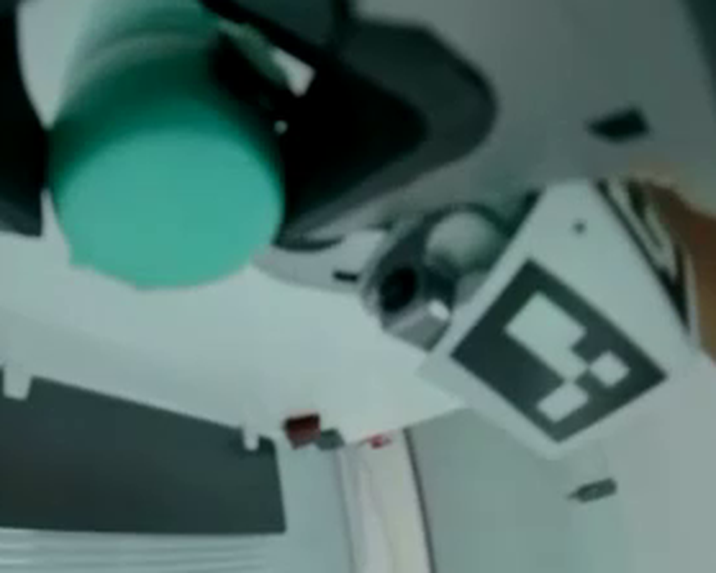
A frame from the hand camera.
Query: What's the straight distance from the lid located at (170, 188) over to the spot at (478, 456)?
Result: 211.1 cm
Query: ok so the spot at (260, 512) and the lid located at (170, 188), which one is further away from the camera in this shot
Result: the spot at (260, 512)
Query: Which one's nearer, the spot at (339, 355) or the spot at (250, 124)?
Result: the spot at (250, 124)
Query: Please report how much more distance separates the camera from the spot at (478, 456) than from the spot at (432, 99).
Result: 185.2 cm
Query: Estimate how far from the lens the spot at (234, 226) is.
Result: 8.7 cm
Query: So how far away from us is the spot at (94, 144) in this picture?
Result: 6.4 cm
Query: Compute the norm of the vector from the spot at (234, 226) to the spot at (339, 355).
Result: 58.6 cm
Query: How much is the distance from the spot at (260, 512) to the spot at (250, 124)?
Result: 82.3 cm
